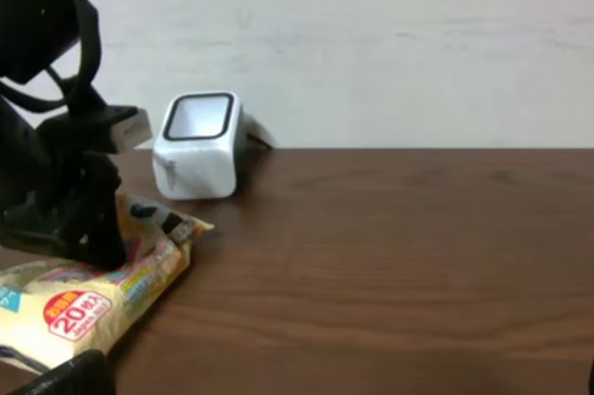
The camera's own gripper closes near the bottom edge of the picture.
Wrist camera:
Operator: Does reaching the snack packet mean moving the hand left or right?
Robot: It's left for the snack packet.
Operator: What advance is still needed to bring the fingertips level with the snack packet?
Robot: About 18.0 cm along the axis.
